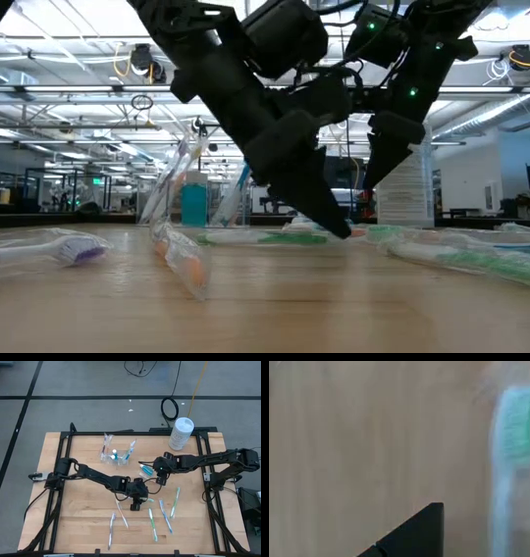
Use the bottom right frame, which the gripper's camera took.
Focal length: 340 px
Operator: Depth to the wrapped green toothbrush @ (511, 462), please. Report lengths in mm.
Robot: 116
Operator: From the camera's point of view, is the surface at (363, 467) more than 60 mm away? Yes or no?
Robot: yes
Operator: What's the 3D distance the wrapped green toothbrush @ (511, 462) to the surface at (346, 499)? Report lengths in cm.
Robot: 6.0
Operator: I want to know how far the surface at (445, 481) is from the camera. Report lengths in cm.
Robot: 12.1
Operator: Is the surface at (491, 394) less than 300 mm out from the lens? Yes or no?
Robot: yes
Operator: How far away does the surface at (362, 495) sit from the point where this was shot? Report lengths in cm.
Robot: 12.5
